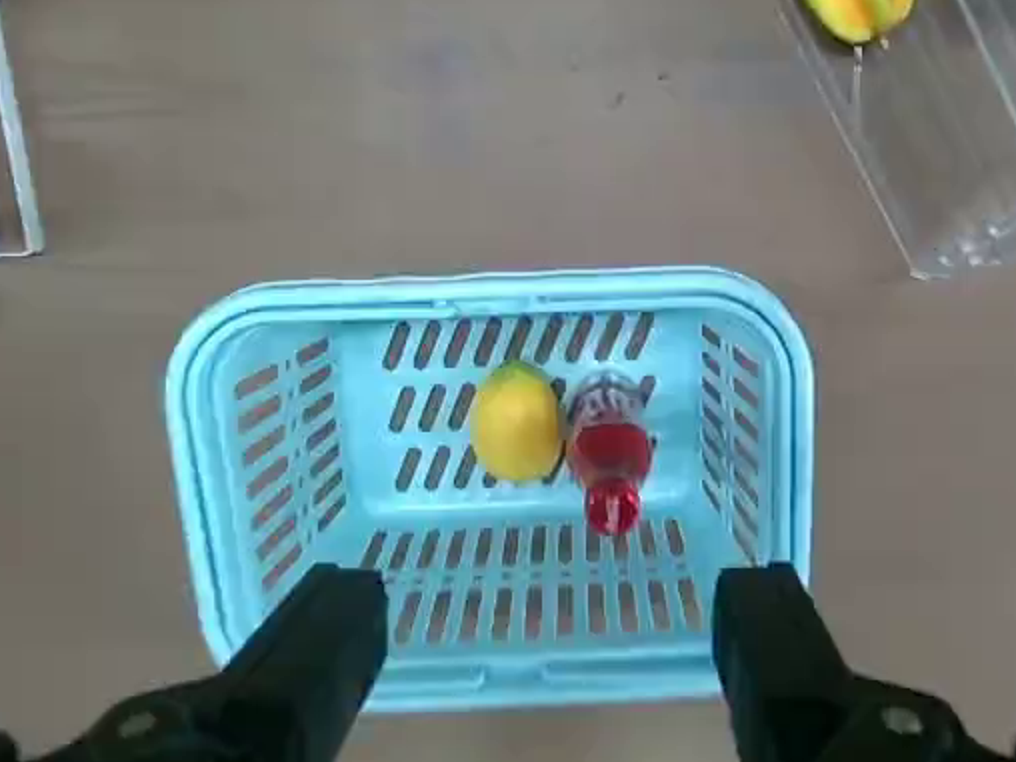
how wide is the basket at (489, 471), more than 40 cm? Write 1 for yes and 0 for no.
0

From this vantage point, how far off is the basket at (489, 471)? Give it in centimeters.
Its depth is about 53.1 cm.

